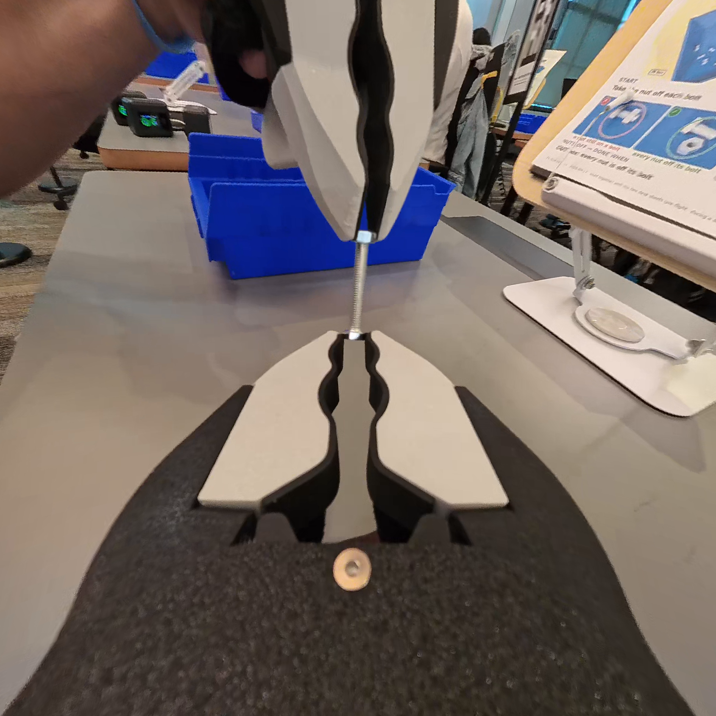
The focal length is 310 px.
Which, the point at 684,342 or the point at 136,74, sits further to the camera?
the point at 684,342

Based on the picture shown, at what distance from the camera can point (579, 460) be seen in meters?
0.230

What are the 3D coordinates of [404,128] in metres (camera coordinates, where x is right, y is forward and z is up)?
(0.018, 0.121, 0.090)

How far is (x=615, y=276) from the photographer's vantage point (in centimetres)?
49.2

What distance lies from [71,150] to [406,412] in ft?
14.004

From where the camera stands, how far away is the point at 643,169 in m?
0.258

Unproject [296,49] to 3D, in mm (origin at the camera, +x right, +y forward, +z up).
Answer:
(-19, 94, 95)

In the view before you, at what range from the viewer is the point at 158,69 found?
4.739 feet

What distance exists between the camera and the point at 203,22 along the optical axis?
0.357 ft

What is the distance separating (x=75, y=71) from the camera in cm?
18.3

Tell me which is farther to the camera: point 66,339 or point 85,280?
point 85,280

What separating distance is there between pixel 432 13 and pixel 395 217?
0.075 metres

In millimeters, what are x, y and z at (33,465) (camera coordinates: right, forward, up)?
(-188, 176, -63)

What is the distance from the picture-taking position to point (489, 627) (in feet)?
0.142

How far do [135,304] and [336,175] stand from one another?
0.273 metres

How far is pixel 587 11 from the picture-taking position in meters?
4.551

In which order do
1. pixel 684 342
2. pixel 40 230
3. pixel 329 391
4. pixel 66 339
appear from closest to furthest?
pixel 329 391 < pixel 66 339 < pixel 684 342 < pixel 40 230

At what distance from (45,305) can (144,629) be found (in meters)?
0.352

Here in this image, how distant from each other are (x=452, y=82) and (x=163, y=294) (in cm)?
127.6

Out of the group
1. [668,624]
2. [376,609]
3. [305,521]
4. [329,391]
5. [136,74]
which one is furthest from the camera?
[136,74]

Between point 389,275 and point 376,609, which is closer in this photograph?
point 376,609

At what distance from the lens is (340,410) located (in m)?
0.234

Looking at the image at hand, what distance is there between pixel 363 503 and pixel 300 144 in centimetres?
18.3
